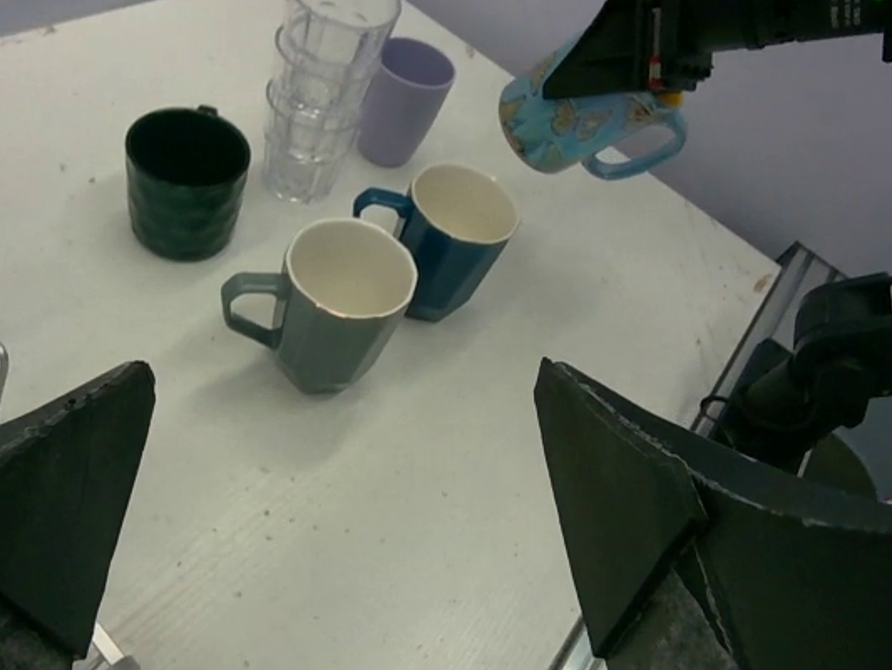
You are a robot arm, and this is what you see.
After exchanging the two side halves of this picture, would the left half contain the dark green mug at pixel (186, 156)?
Answer: No.
If the light blue mug at pixel (558, 134) should be pushed away from the lavender cup, do the fingers go on its left or right side in the camera image?
Answer: Left.
If this photo were rotated 90 degrees counterclockwise, would the light blue mug at pixel (558, 134) end up above or below the lavender cup?
Answer: Above.
Would someone who claims the dark green mug at pixel (186, 156) lies left of the image centre be mistaken?
Answer: No.
